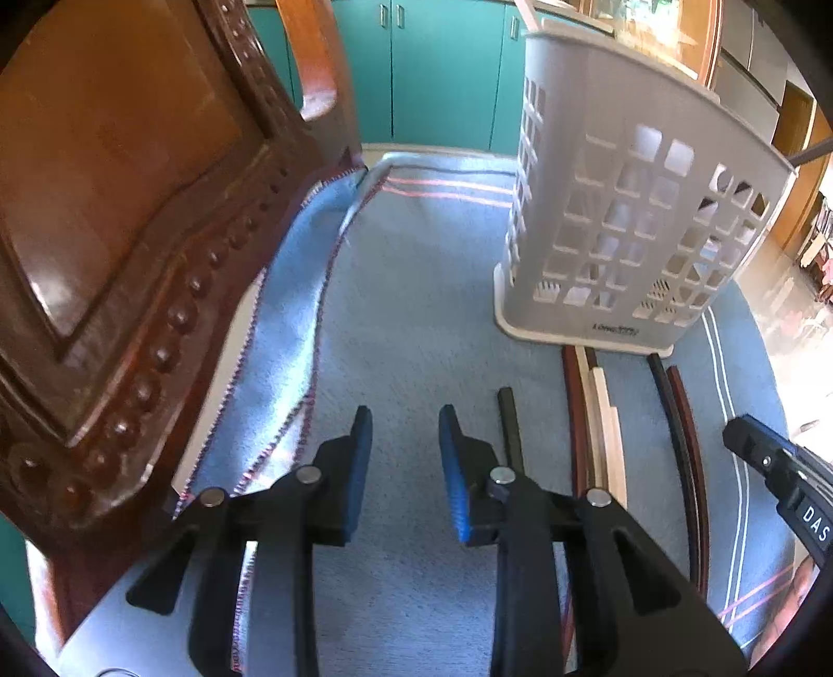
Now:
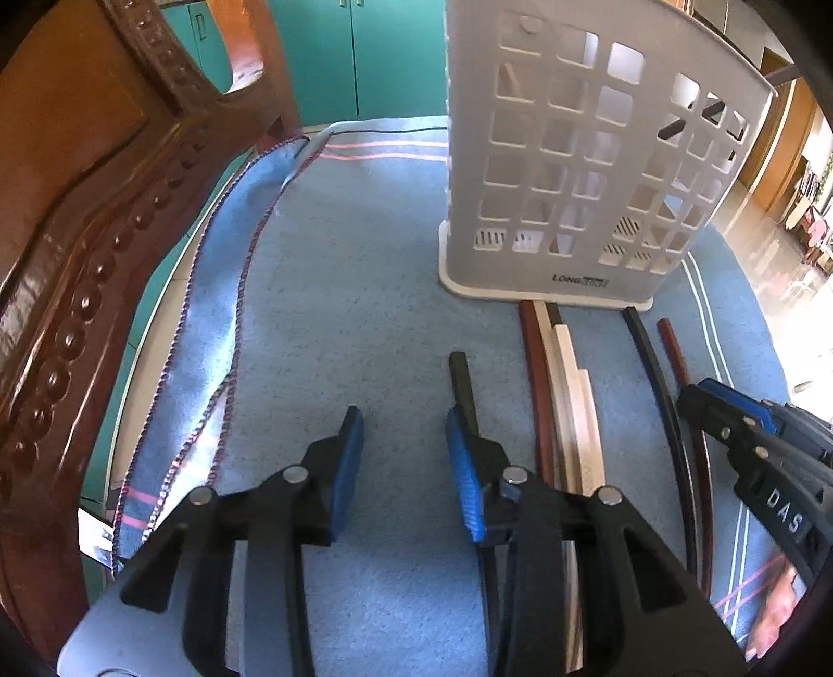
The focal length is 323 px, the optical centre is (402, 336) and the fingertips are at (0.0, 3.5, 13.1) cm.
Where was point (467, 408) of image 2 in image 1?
[512, 436]
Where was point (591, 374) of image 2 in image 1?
[620, 411]
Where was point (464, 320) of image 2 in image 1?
[516, 359]
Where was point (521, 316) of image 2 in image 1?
[564, 359]
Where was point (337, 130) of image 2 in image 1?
[396, 163]
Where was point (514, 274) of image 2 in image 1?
[560, 321]
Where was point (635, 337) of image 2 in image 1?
[657, 380]
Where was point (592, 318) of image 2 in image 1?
[622, 363]
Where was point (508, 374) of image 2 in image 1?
[552, 410]
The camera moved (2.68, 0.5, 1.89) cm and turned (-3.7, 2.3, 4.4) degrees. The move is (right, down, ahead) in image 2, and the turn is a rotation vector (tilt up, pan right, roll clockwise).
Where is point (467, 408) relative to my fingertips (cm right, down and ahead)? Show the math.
In image 1: (512, 436)
Lens distortion: too large to triangulate
Depth ≈ 13.1 cm
Right of the camera = (x − centre x) × depth / focal length = (467 − 402) × 13.1 / 323 = 2.6 cm
Down from the camera = (y − centre y) × depth / focal length = (408 − 336) × 13.1 / 323 = 2.9 cm
From the fingertips = (right, down, depth) − fingertips = (2.6, 2.9, 13.1) − (0.0, 3.5, 13.1) = (2.6, -0.6, 0.0) cm
Would closing now pinch that exact spot? maybe
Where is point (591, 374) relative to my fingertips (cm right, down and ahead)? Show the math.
In image 1: (620, 411)
Lens distortion: too large to triangulate
Depth ≈ 13.9 cm
Right of the camera ≈ 9.3 cm
Down from the camera ≈ 1.8 cm
From the fingertips = (right, down, depth) − fingertips = (9.3, 1.8, 13.9) − (0.0, 3.5, 13.1) = (9.3, -1.7, 0.8) cm
Would closing now pinch that exact spot? no
